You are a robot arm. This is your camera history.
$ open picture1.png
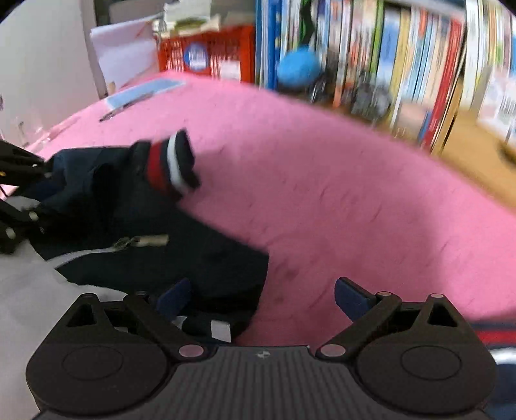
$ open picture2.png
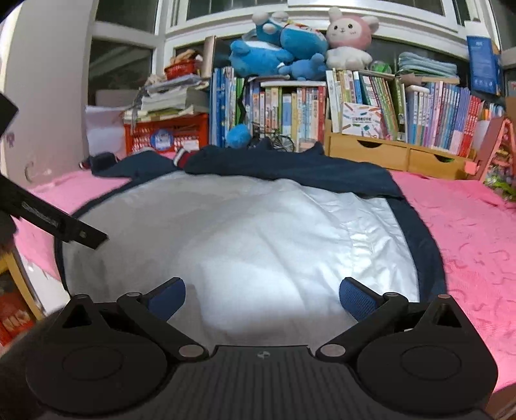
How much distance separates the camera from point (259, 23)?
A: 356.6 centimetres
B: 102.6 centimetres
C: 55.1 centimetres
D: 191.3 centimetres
C: 55.1 centimetres

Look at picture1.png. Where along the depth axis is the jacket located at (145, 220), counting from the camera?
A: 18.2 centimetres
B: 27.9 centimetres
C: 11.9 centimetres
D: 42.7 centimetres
A: 18.2 centimetres

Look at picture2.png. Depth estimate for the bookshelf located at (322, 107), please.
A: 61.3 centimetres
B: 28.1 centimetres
A: 61.3 centimetres

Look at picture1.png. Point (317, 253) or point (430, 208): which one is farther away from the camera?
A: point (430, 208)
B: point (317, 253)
A: point (430, 208)

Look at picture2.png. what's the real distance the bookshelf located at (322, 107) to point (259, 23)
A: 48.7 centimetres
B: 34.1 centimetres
B: 34.1 centimetres

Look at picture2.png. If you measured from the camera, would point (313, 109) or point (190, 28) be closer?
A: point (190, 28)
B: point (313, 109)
B: point (313, 109)

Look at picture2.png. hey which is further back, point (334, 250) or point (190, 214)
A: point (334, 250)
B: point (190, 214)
B: point (190, 214)

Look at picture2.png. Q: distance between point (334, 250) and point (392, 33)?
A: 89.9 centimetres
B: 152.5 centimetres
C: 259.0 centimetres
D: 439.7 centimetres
A: 89.9 centimetres

